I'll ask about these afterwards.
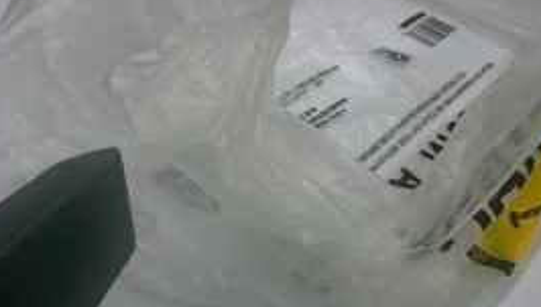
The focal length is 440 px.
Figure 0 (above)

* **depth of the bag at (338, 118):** 21.3 centimeters
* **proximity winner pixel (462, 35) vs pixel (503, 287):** Pixel (503, 287)
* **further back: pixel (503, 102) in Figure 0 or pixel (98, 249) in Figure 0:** Pixel (503, 102) in Figure 0
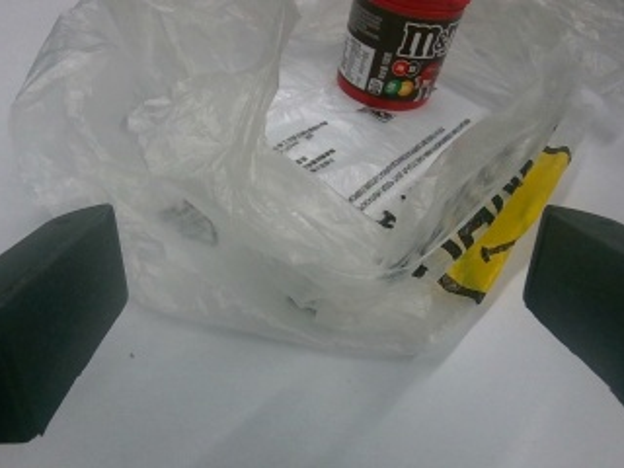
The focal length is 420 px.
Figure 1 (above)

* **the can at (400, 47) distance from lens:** 24.3 centimeters
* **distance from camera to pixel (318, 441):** 13.2 centimeters
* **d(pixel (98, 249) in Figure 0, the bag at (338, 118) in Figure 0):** 15.3 centimeters
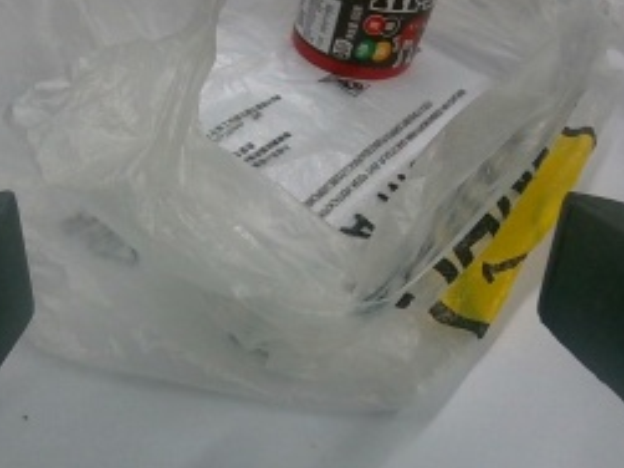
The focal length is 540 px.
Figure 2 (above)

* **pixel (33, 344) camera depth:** 14.5 centimeters
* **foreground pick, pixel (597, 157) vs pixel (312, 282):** Pixel (312, 282)
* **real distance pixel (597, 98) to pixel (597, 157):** 2.9 centimeters
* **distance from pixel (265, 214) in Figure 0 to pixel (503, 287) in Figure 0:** 10.3 centimeters
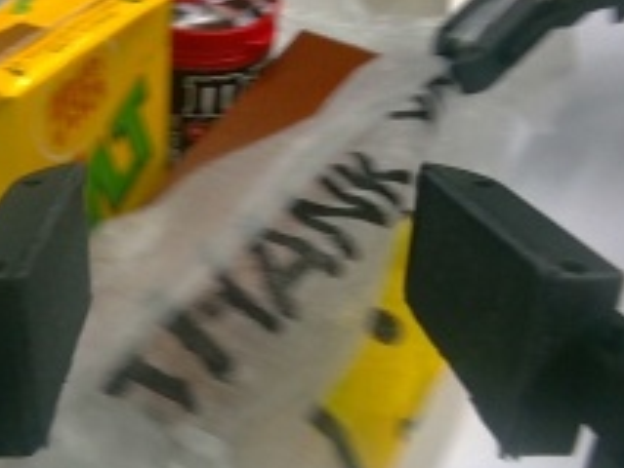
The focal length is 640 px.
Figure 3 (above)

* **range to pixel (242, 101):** 22.9 centimeters
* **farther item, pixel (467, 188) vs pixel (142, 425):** Pixel (142, 425)
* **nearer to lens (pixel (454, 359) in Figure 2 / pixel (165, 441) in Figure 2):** Pixel (165, 441) in Figure 2
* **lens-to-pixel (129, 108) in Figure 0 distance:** 11.4 centimeters
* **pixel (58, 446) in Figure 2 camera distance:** 12.9 centimeters
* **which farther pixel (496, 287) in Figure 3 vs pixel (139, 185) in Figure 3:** Pixel (139, 185) in Figure 3
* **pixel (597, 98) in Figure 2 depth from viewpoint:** 25.6 centimeters
